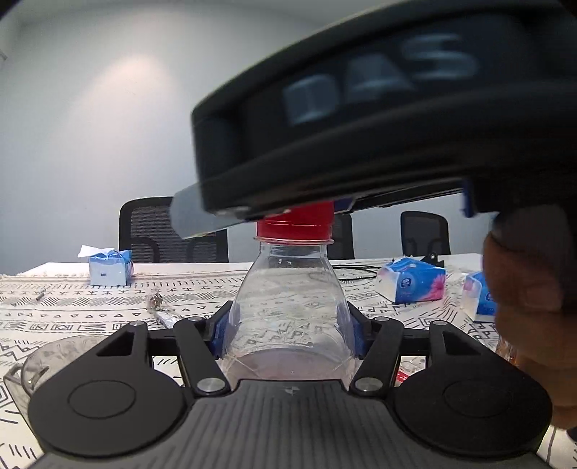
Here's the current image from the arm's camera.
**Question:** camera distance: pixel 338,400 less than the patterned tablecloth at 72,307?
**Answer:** yep

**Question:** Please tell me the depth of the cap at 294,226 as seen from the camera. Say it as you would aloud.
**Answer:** four inches

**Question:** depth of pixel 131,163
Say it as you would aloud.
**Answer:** fifty-five inches

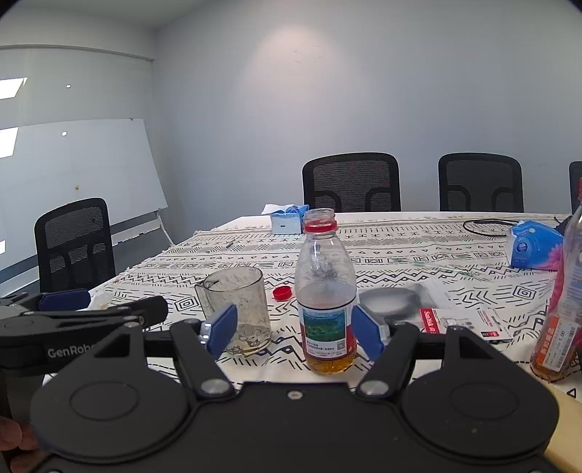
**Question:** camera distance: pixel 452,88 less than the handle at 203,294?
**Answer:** nope

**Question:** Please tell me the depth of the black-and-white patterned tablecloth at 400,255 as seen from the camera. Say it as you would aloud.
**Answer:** twenty-three inches

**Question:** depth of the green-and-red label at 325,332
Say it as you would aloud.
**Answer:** ten inches

